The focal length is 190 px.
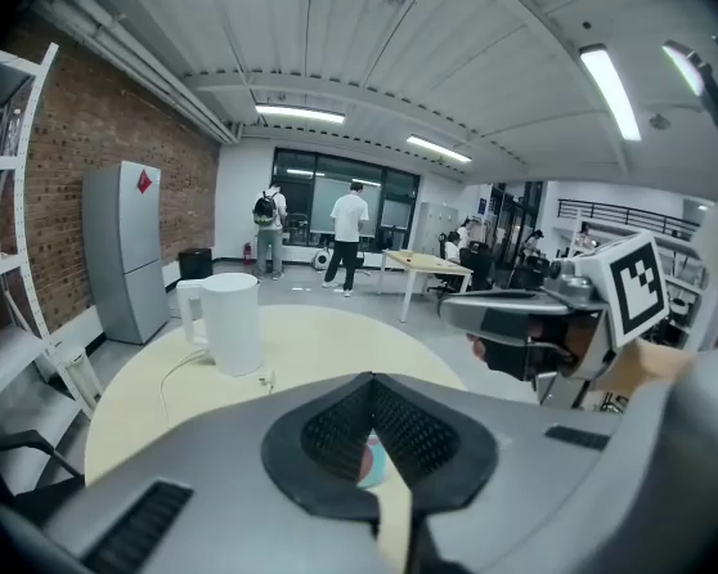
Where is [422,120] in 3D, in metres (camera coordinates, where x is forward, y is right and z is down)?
(2.164, 0.897, -2.402)

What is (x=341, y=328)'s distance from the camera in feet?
2.55

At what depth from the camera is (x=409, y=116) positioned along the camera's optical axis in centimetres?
211.1

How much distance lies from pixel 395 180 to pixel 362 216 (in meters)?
2.67

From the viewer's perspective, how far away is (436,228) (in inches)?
179.38

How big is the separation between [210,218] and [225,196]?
595 mm

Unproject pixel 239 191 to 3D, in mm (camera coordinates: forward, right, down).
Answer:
(3658, -2651, -2084)

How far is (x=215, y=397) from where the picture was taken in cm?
38.1

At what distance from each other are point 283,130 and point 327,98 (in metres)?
1.73

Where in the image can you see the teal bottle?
[373,463]

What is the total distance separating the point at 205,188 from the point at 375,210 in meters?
3.90

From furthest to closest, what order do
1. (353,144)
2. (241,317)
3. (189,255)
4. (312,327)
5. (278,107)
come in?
(353,144) → (189,255) → (278,107) → (312,327) → (241,317)

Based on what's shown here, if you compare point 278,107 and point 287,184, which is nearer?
point 278,107

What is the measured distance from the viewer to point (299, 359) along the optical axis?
572 millimetres

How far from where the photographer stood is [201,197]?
292.8 cm

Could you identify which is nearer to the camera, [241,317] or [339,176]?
[241,317]

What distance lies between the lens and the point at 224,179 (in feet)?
11.34

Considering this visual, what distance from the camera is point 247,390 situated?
0.43 m
